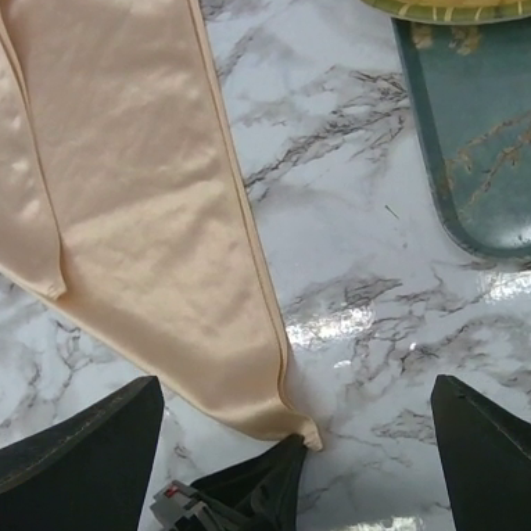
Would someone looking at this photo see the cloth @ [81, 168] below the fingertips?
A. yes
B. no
B
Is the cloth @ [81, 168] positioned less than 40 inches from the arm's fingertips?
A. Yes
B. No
A
